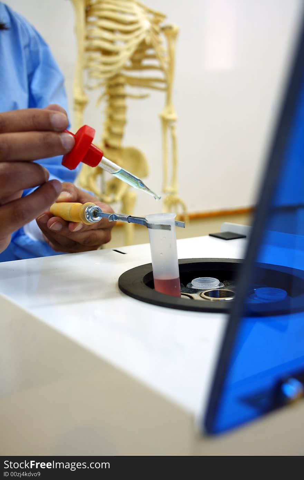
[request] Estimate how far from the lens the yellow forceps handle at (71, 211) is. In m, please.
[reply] 0.678
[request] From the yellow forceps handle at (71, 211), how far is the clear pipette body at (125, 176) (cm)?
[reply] 7.0
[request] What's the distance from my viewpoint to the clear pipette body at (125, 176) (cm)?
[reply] 64.3
